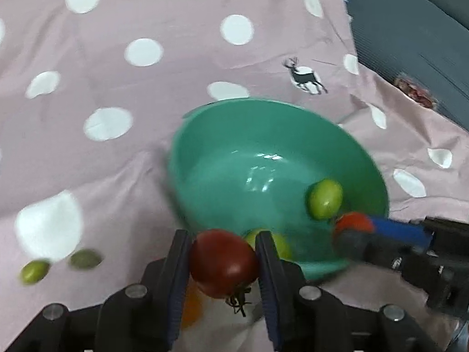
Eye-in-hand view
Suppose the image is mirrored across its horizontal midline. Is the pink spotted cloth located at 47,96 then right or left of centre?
Left.

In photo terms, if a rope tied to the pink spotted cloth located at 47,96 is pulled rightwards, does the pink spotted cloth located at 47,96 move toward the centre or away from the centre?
Toward the centre.

